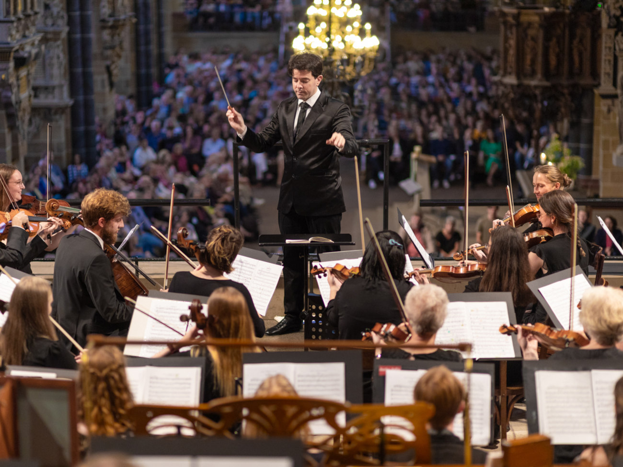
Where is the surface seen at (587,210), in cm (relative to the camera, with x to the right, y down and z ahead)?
(334, -28, 1981)

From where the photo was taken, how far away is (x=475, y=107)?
3737cm

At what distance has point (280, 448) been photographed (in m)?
4.12

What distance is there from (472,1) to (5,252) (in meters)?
44.9

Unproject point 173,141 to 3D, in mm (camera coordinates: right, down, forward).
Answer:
(-2583, -1728, 30609)

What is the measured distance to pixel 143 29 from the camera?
4625 centimetres

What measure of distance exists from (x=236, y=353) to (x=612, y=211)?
680 inches

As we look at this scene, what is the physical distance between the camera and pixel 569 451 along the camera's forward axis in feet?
19.2

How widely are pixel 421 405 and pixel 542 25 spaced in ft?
78.5

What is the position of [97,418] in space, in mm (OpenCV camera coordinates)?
(-678, 586, 5176)

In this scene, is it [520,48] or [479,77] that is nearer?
[520,48]

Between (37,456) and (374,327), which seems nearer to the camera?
(37,456)

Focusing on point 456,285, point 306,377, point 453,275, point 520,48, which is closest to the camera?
point 306,377

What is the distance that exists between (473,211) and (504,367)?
2181cm

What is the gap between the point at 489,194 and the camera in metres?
31.9

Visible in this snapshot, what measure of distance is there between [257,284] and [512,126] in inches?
883

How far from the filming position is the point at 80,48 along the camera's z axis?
2847 cm

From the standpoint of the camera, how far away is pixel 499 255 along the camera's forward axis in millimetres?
7656

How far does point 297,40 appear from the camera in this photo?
71.1ft

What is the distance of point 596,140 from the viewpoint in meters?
28.2

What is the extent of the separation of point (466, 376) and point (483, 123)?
2641 cm

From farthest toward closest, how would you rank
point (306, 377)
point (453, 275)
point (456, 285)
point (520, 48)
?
point (520, 48) > point (456, 285) > point (453, 275) > point (306, 377)

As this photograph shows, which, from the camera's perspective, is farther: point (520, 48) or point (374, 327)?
point (520, 48)
